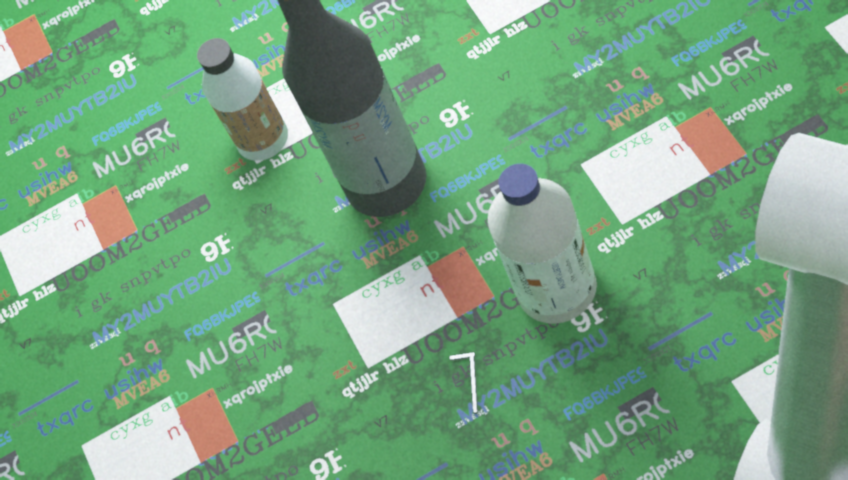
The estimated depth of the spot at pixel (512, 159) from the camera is 1.51 m.
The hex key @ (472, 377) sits 1.41 m from the camera.
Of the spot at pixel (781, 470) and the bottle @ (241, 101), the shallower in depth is the spot at pixel (781, 470).
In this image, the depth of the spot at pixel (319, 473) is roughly 1.40 m.
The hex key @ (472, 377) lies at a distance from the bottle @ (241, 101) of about 0.32 m.
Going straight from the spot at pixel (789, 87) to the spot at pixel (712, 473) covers 0.36 m.
